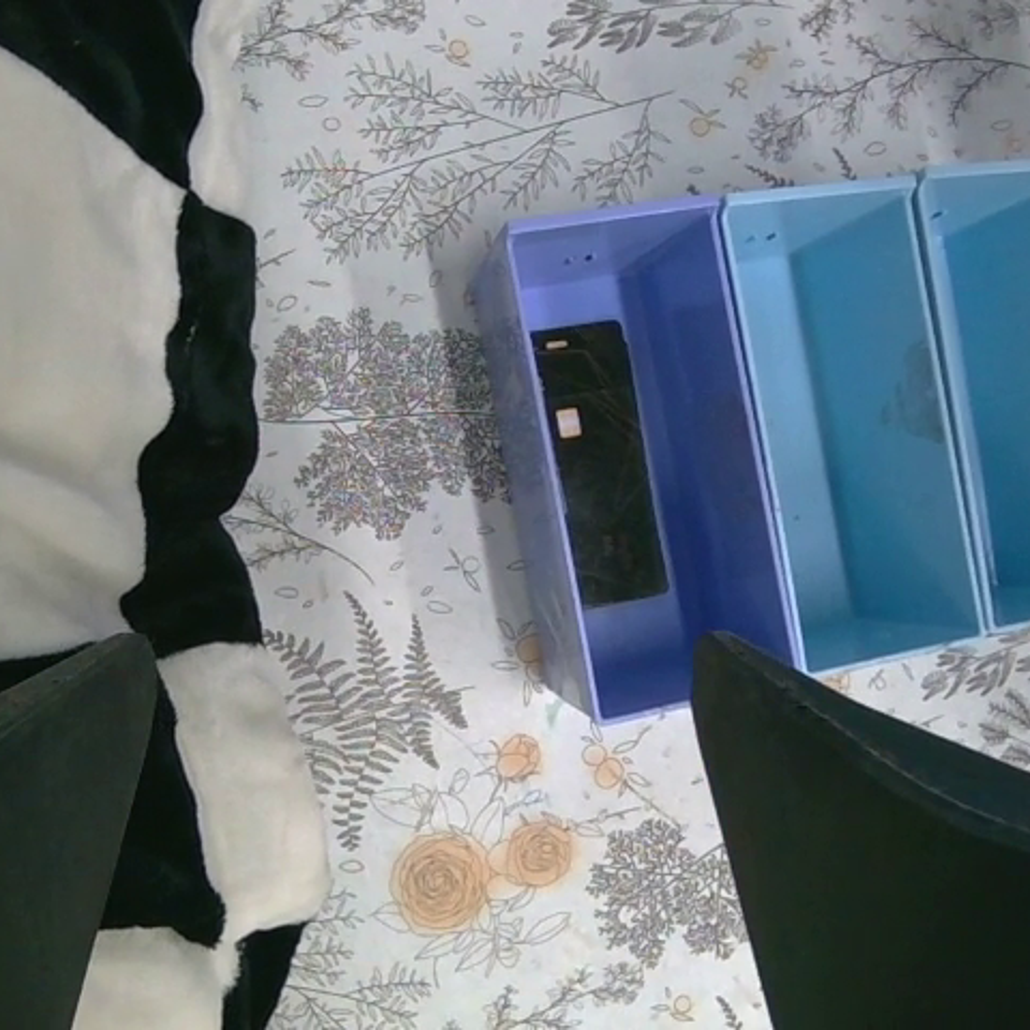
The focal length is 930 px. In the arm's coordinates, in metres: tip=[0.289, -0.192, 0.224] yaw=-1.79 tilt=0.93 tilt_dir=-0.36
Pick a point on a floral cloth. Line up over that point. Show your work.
Floral cloth: at (533, 910)
Where the gripper would land: (329, 598)
Gap right in the image ≈ 0.083 m
Gap up in the image ≈ -0.126 m
Image right, in the arm's axes = (cos(yaw), sin(yaw)) = (cos(-1.79), sin(-1.79)) = (-0.217, -0.976)
Image up, in the arm's axes = (-sin(yaw), cos(yaw)) = (0.976, -0.217)
Move = gap right × image right + gap up × image up = 0.083 × (-0.217, -0.976) + (-0.126) × (0.976, -0.217) = (-0.141, -0.054) m
Goal = tip + move = (0.289, -0.192) + (-0.141, -0.054) = (0.148, -0.246) m
Distance to move = √((-0.141)² + (-0.054)²) = 0.151 m
Lined up already (within 0.02 m)? 0.151 ≥ 0.02, so no
